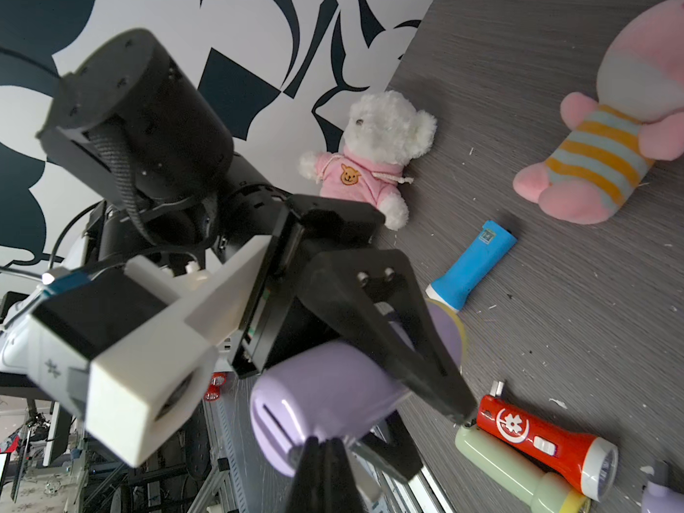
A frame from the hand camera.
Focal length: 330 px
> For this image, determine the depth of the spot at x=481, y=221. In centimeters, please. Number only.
44.1
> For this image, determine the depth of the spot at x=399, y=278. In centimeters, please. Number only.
16.2
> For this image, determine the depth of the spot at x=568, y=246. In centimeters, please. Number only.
36.2
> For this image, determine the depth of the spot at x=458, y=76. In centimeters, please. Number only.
51.3
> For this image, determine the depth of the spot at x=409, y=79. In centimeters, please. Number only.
58.7
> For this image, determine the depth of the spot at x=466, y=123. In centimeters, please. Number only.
48.5
